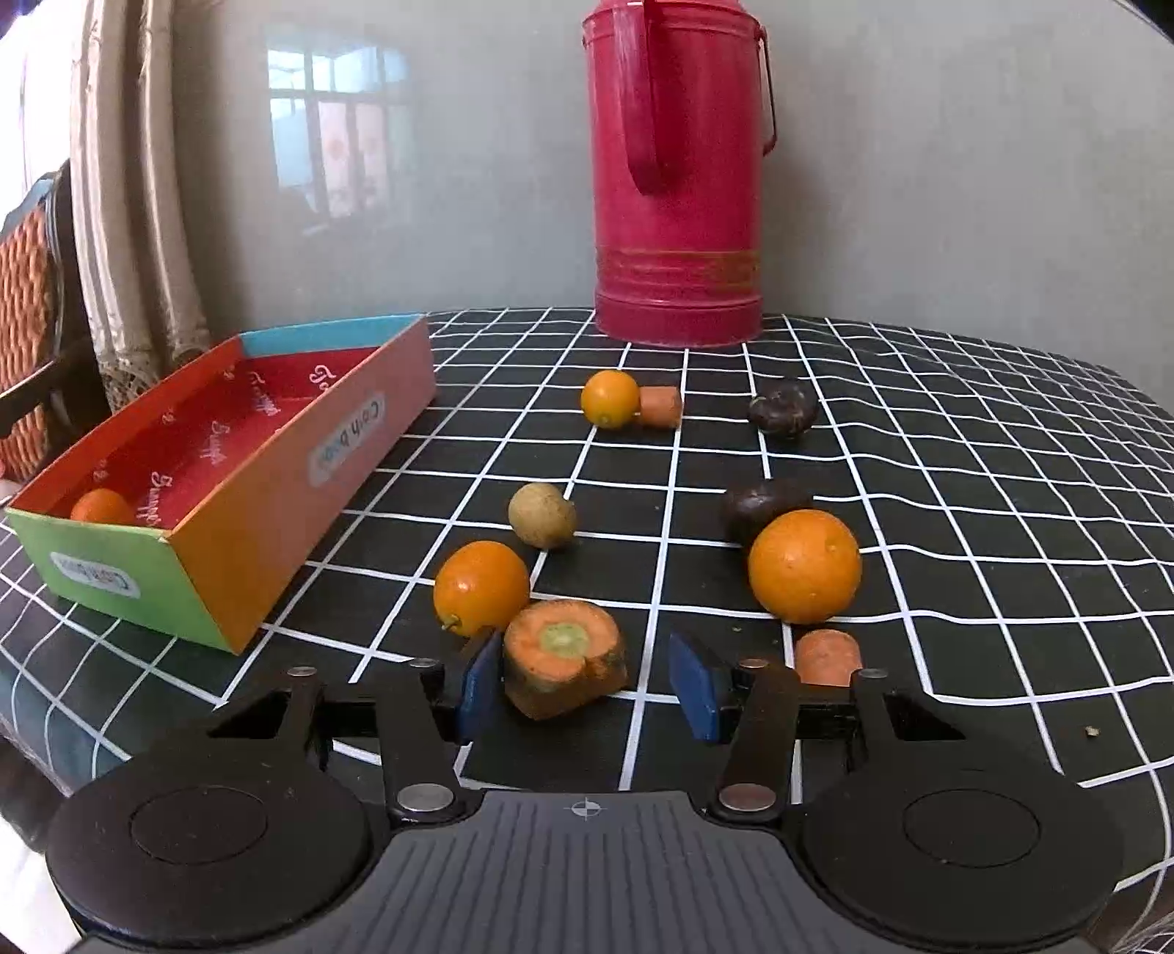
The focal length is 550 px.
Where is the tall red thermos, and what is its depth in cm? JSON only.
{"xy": [679, 169], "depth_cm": 34.4}
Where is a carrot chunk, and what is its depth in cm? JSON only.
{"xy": [566, 657], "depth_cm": 14.5}
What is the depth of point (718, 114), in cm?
32.1
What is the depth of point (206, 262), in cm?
59.5
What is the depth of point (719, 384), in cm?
35.7
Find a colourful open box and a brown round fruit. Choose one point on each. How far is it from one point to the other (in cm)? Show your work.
Colourful open box: pixel (294, 470), depth ≈ 20.6 cm
Brown round fruit: pixel (541, 516), depth ≈ 20.8 cm
Gap in the image plane ≈ 10.7 cm
Depth gap = 20.8 - 20.6 = 0.2 cm
Straight-line distance = √(gap in the image plane² + depth gap²) = √(10.7² + 0.2²) = 10.7 cm
